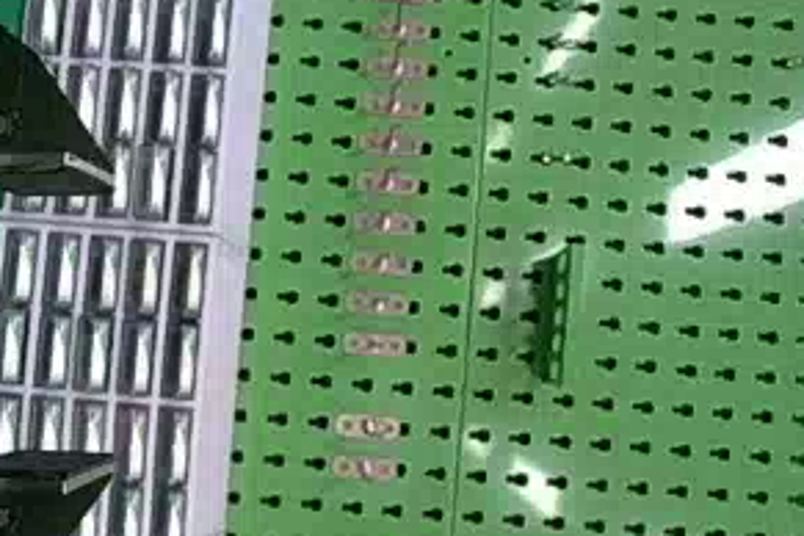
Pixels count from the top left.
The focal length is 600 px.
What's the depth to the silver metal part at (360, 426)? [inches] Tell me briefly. Roughly 28.6 in.
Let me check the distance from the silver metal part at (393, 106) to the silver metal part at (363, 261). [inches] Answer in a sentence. I get 7.8 in.
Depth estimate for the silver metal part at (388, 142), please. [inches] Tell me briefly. Roughly 29.1 in from the viewpoint.
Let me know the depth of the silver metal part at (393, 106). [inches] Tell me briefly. Roughly 29.2 in.
